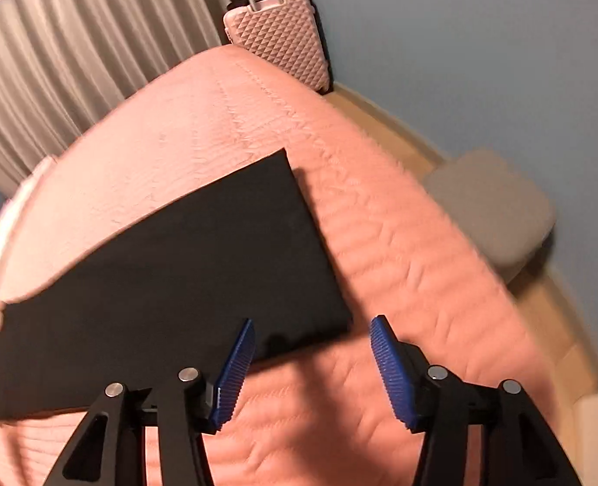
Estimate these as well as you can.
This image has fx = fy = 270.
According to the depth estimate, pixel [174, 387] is six centimetres from the camera.
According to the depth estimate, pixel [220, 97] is forty-six centimetres from the camera.
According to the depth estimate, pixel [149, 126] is fifty centimetres from the camera.
